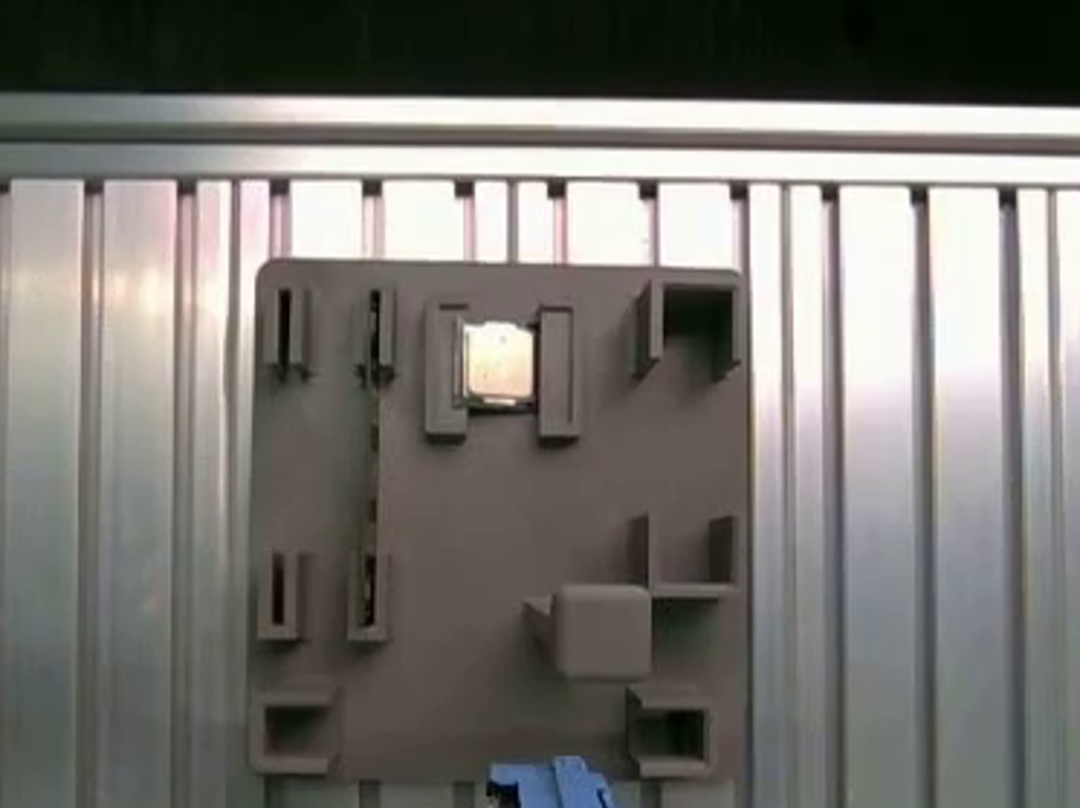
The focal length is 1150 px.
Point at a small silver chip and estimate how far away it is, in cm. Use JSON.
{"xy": [499, 348], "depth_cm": 47.2}
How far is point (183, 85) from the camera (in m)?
1.307
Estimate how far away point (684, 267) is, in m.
0.455
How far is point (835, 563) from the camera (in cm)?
49.2
